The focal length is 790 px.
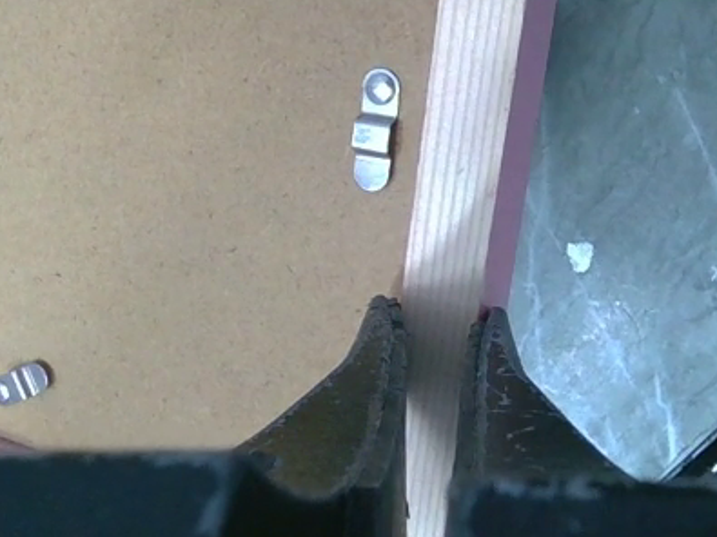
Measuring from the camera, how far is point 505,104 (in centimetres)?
12.5

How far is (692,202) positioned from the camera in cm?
22.6

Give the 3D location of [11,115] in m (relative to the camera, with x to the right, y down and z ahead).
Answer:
(-0.096, -0.044, 0.237)

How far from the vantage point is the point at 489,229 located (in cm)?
13.0

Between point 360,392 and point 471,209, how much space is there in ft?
0.145

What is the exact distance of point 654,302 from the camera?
0.238m

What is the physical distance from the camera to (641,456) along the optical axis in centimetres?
25.4

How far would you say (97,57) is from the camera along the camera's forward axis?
220mm

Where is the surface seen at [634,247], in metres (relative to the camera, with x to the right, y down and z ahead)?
(0.086, -0.006, 0.234)

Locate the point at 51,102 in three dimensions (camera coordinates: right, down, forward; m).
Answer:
(-0.083, -0.046, 0.230)

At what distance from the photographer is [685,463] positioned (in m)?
0.251

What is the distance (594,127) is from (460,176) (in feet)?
0.371

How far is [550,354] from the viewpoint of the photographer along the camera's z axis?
9.86 inches

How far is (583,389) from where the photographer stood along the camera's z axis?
25.1cm
